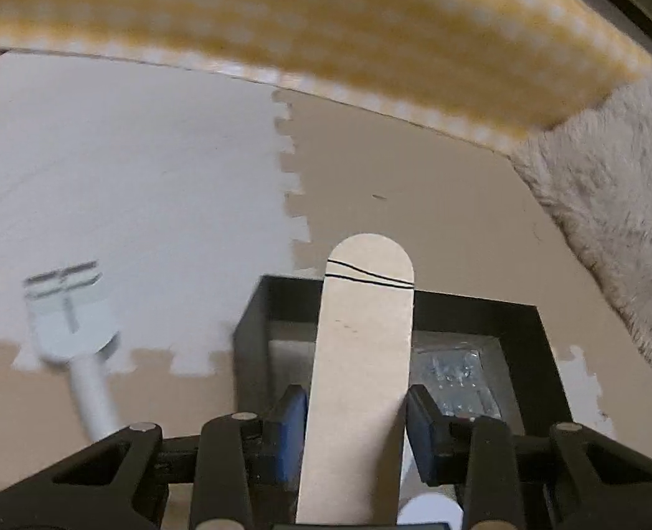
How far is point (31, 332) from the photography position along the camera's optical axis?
22.6cm

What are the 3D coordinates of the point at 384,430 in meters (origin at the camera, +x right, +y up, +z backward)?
(0.018, -0.051, -0.138)

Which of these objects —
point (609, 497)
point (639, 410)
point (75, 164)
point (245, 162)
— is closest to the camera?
point (609, 497)

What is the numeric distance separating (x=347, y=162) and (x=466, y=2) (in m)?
0.188

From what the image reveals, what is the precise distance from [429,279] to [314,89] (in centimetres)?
23.2

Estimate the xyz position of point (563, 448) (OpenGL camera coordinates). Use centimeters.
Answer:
(4.8, -3.7, -8.0)

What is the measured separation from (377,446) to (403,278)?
0.058 meters

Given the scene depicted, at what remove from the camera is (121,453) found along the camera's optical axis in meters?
0.087

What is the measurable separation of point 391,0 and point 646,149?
0.329m

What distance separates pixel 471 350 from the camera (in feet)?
1.112

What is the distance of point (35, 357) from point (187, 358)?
3.60 inches

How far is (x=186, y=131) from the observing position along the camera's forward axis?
14.28 inches

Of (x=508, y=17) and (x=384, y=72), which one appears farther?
(x=384, y=72)

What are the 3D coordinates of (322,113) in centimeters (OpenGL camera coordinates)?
(-0.5, 15.1, -44.9)

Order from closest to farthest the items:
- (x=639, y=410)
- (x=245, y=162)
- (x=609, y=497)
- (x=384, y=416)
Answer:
(x=609, y=497)
(x=384, y=416)
(x=245, y=162)
(x=639, y=410)

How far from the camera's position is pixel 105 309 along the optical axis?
9.37 inches

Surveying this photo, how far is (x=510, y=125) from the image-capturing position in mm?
541

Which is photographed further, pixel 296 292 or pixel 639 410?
pixel 639 410

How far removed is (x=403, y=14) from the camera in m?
0.372

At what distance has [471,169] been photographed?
510 millimetres

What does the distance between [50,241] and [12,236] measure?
2.8cm

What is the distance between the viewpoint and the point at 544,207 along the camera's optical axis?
1.757 feet

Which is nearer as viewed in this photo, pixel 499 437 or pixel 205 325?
pixel 499 437
